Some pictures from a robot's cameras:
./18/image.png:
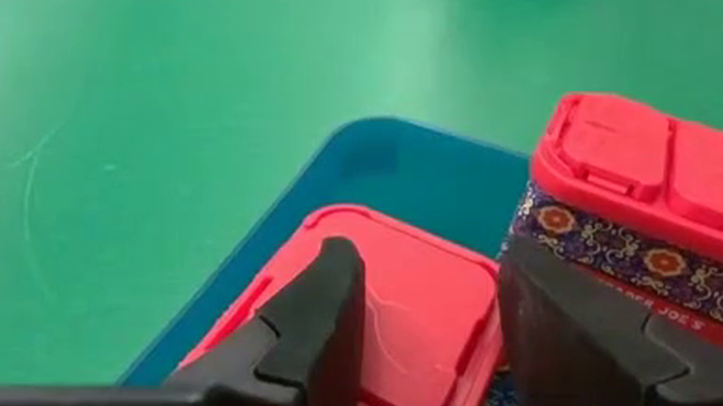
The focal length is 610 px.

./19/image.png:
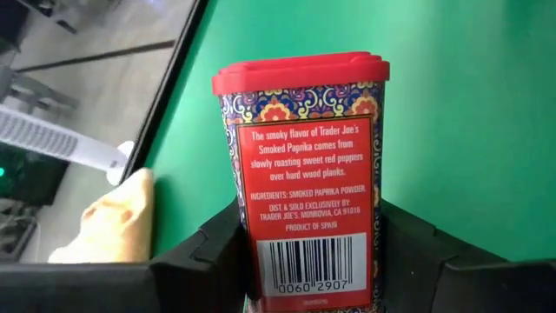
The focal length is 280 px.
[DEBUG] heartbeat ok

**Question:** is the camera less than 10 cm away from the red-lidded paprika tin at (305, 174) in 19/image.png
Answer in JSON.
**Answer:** {"result": true}

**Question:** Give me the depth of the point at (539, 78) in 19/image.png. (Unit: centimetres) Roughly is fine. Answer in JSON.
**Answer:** {"result_cm": 23}

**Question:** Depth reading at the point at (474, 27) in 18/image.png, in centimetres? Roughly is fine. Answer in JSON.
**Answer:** {"result_cm": 29}

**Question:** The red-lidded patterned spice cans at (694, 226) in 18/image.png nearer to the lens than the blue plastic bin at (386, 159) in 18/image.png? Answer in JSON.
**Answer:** {"result": true}

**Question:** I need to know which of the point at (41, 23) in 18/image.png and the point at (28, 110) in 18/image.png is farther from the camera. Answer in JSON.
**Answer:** {"result": "point at (41, 23) in 18/image.png"}

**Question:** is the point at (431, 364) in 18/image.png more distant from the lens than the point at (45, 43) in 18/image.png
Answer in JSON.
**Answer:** {"result": false}

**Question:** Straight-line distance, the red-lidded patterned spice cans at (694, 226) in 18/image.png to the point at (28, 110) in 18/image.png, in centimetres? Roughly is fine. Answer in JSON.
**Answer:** {"result_cm": 24}

